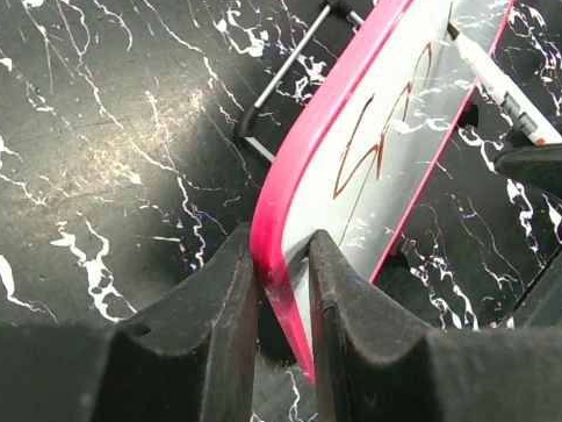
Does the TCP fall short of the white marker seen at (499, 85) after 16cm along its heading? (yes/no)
no
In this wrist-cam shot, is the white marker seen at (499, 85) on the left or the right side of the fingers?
right
